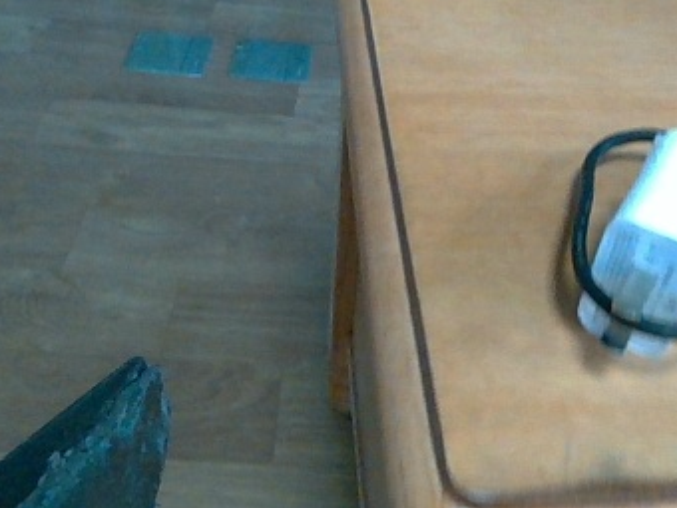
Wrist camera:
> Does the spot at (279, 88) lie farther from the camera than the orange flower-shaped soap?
orange flower-shaped soap not found
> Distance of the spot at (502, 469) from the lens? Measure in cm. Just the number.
17.5
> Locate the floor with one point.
(8, 261)
